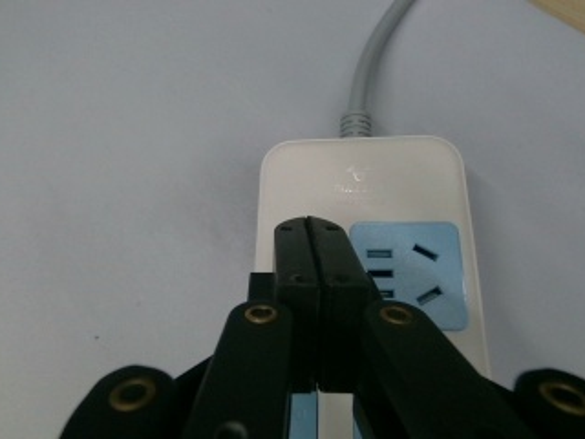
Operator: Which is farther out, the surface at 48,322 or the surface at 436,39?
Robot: The farther one is the surface at 436,39.
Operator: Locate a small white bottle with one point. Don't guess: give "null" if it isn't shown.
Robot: null
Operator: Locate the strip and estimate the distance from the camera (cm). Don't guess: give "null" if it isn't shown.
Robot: 362,169, 14 cm
